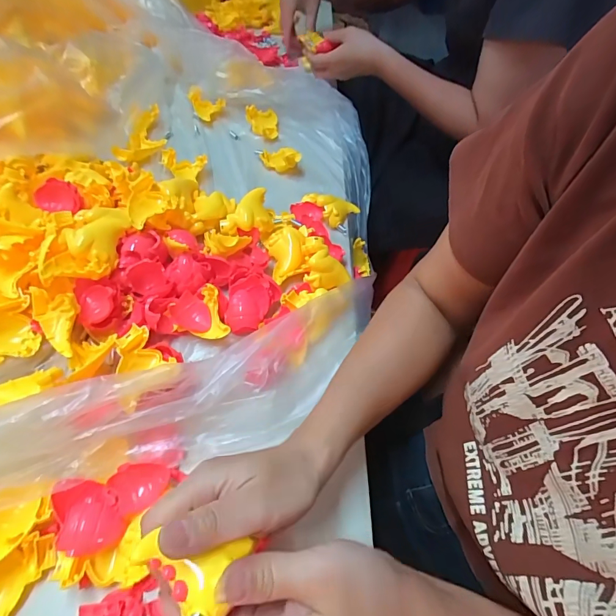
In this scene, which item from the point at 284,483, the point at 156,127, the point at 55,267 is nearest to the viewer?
the point at 284,483

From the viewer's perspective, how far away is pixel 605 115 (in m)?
0.190

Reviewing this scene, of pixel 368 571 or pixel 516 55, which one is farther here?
pixel 516 55

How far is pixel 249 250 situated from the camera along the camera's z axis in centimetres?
47.9

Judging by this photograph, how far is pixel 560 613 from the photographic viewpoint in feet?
0.704

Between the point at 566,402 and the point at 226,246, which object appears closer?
the point at 566,402

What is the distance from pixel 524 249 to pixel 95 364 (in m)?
0.371

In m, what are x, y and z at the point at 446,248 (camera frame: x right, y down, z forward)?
(0.118, -0.051, 0.330)

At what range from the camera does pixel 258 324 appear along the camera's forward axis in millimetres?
415

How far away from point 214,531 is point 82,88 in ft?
1.945

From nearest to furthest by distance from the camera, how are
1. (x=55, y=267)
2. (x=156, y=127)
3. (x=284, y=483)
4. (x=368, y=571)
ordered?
(x=368, y=571), (x=284, y=483), (x=55, y=267), (x=156, y=127)

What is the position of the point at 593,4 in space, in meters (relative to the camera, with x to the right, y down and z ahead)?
(0.377, -0.402, 0.513)

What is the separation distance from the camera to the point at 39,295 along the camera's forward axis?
383mm

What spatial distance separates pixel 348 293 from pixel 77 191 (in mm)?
328

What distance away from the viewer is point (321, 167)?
596mm

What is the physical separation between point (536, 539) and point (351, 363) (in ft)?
0.577

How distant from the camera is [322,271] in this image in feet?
1.451

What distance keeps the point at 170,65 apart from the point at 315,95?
0.954ft

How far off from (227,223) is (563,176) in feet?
1.225

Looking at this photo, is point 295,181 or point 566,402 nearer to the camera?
point 566,402

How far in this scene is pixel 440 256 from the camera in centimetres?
33.9

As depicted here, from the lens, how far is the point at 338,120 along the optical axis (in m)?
0.668

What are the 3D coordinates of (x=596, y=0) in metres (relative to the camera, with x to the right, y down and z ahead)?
(0.379, -0.405, 0.510)
